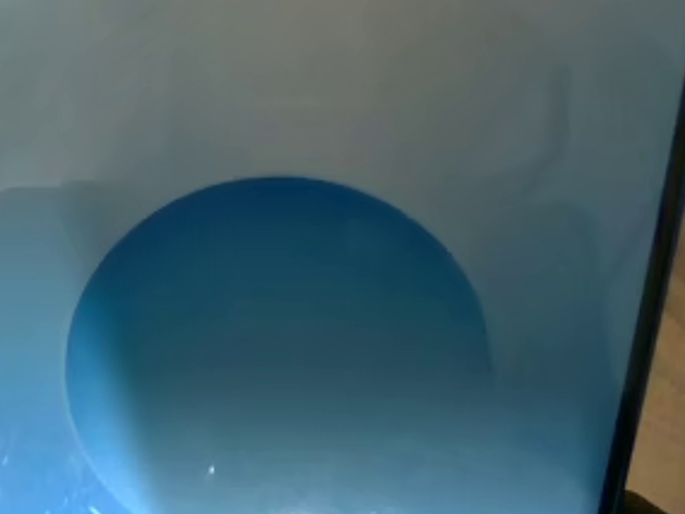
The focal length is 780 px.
From this vantage point, how far off is the surface at [22, 231]?

2.9 inches

How long would a straight line from the surface at [123, 363] to the surface at [22, 231] be?

0.7 inches

Camera-wise, the surface at [568, 512] or the surface at [150, 6], which is closer?

the surface at [150, 6]

What's the distance from my viewpoint to the surface at [236, 99]?

2.8 inches

What is the distance between the camera and the surface at [659, 282]?

3.2 inches

